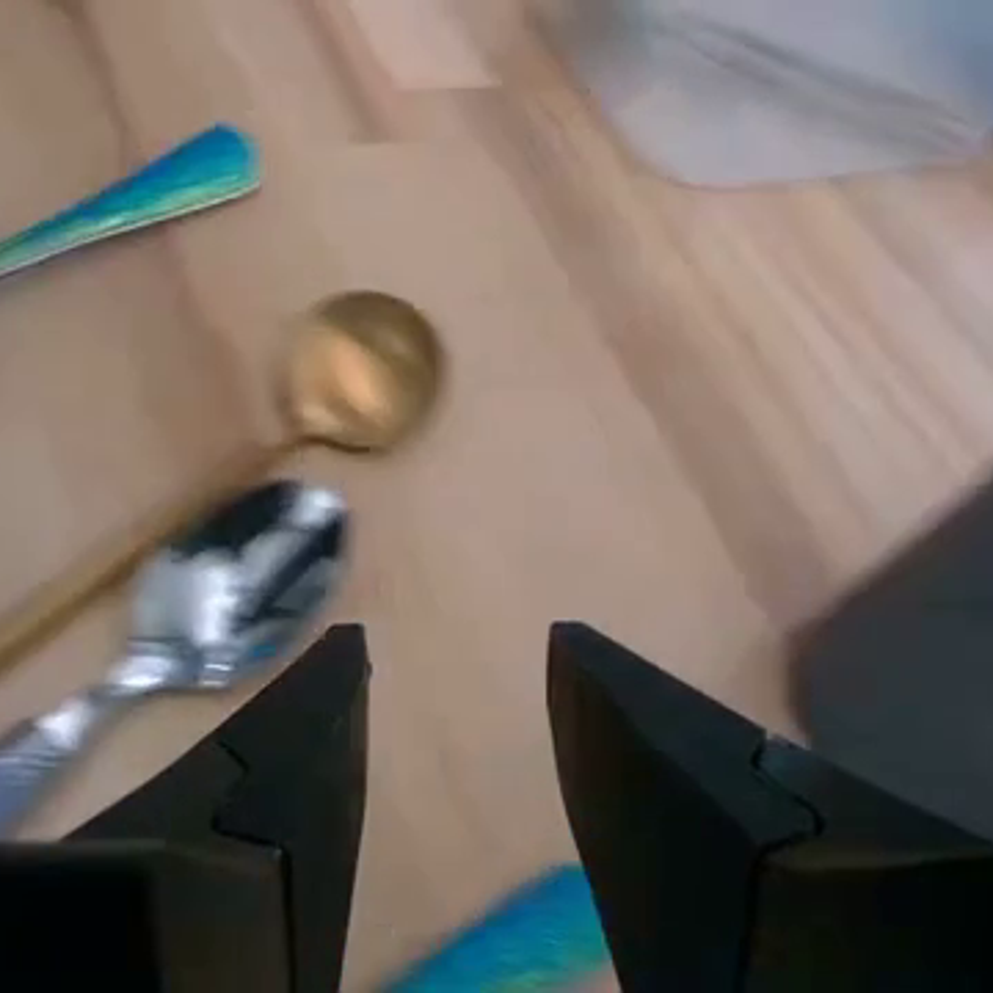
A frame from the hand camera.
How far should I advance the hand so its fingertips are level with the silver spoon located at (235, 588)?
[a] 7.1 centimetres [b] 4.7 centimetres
[a]
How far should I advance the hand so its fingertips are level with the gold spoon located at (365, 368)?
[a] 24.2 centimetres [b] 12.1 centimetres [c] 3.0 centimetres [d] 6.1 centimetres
[b]
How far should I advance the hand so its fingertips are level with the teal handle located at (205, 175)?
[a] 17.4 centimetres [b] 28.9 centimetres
[a]
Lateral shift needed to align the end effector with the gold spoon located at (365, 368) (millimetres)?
left: 16 millimetres
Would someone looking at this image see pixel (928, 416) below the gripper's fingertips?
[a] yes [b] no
[b]
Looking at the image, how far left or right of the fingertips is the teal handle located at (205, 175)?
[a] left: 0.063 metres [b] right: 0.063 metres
[a]
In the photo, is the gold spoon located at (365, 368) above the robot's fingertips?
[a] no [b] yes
[b]
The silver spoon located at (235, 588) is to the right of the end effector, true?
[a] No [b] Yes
[a]
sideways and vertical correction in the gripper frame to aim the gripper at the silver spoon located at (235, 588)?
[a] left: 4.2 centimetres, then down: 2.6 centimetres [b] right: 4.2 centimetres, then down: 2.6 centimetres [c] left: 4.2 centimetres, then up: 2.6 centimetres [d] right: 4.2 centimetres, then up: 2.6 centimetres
[a]
